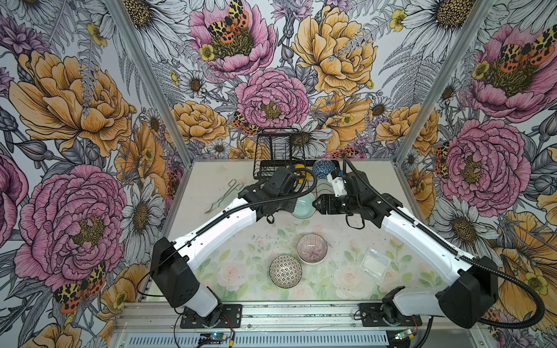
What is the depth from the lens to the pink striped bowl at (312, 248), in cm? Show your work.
Actual span: about 11.4 cm
Edges: (299, 255), (325, 242)
Apparent span = sqrt((325 - 299)^2 + (255 - 242)^2) = 29 px
Focal length: about 220 px
Depth = focal length * actual span / apparent span = 220 * 11.4 / 29 = 86.5 cm
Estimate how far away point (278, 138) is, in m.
1.165
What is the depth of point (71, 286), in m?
0.584
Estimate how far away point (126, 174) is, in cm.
78.9
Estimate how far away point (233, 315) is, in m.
0.752
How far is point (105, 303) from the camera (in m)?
0.695
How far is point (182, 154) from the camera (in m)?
1.209
